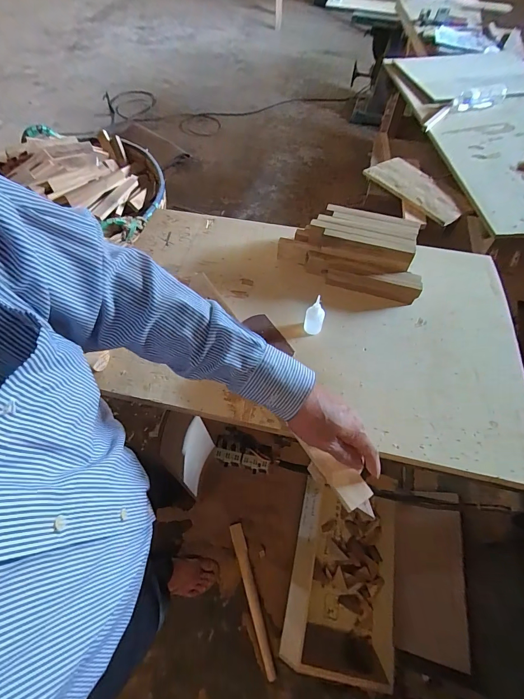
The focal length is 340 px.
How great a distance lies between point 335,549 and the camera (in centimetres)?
119.8

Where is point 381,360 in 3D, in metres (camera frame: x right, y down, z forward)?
(0.220, 0.021, 0.623)

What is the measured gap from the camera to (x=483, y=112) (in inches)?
52.12

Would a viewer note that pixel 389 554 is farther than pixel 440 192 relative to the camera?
Yes

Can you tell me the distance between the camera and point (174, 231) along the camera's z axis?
0.83 metres

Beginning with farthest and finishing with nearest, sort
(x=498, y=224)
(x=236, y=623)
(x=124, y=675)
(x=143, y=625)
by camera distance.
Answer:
(x=236, y=623)
(x=498, y=224)
(x=143, y=625)
(x=124, y=675)

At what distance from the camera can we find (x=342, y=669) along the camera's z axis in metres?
0.99

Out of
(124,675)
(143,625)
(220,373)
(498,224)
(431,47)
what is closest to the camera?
(220,373)

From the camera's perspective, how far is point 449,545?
3.666 ft

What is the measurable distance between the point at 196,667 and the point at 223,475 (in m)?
0.58

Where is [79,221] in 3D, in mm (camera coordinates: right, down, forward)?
(-162, -113, 299)

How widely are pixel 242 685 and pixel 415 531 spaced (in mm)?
744

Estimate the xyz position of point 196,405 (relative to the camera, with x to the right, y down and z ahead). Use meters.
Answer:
(-0.110, 0.093, 0.566)

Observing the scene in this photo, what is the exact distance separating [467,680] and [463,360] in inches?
36.56

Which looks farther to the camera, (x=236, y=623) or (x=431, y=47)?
(x=431, y=47)

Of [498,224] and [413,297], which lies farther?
[498,224]

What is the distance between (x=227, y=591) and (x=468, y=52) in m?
2.71

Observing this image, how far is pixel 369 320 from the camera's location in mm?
675

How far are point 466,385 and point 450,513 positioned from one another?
806mm

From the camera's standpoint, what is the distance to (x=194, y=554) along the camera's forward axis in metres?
1.23

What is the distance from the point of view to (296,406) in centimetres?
39.4

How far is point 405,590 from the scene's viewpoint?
111.9 centimetres

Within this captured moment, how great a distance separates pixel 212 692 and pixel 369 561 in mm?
647
